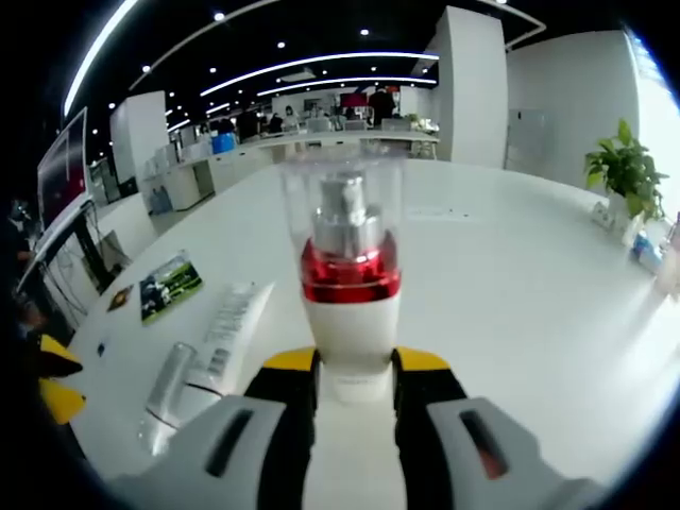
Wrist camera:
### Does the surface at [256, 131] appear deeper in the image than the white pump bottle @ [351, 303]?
Yes.

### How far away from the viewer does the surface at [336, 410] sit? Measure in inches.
5.3 in.

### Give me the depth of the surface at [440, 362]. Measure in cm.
8.4 cm.

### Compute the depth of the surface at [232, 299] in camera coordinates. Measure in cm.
23.7 cm.

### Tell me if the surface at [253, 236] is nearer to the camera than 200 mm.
No.

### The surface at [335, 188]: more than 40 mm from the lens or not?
Yes.

